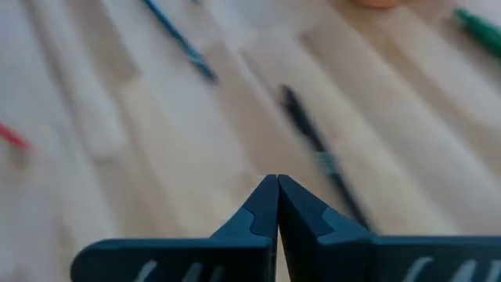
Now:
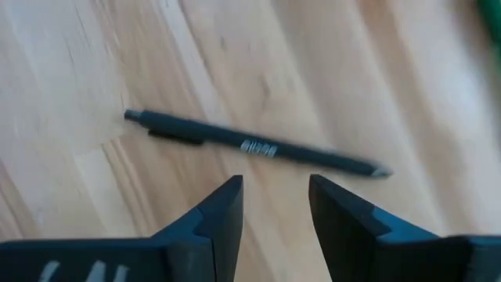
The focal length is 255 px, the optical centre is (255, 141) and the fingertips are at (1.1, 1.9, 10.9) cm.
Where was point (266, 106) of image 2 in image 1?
[338, 136]
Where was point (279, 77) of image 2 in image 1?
[342, 116]
